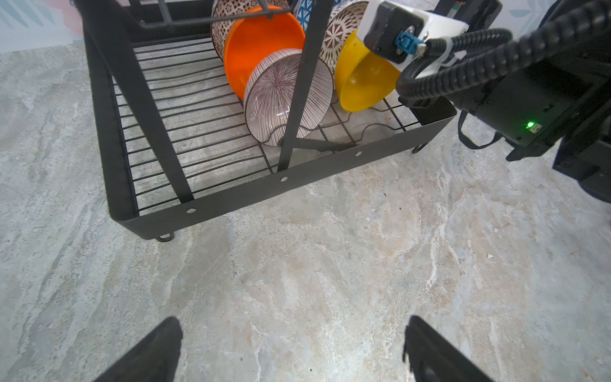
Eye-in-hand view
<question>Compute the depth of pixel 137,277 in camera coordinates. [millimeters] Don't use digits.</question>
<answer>Two hundred twenty-nine millimetres.</answer>
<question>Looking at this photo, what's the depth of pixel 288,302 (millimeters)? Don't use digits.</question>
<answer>Two hundred forty-eight millimetres.</answer>
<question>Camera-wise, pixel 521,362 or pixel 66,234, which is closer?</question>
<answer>Pixel 66,234.</answer>
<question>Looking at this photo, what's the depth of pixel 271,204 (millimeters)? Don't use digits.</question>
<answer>Two hundred ninety-two millimetres.</answer>
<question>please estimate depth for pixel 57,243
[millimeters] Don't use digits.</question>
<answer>Two hundred twenty-six millimetres.</answer>
